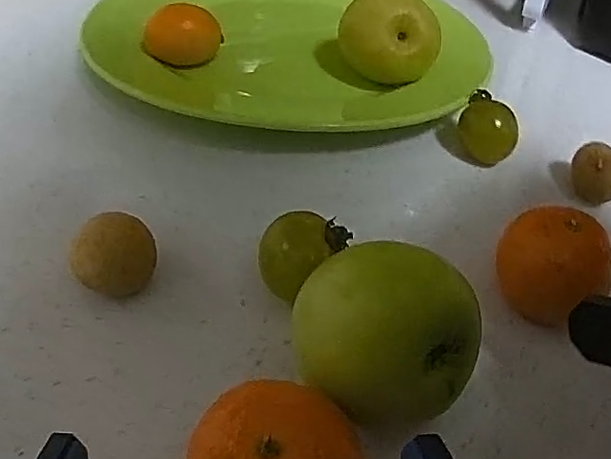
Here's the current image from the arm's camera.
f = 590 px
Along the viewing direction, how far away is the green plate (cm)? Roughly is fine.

28

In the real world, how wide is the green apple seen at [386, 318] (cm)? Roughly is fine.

5

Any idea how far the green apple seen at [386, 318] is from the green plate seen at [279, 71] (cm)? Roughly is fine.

19

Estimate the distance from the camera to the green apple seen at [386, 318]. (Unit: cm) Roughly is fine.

13

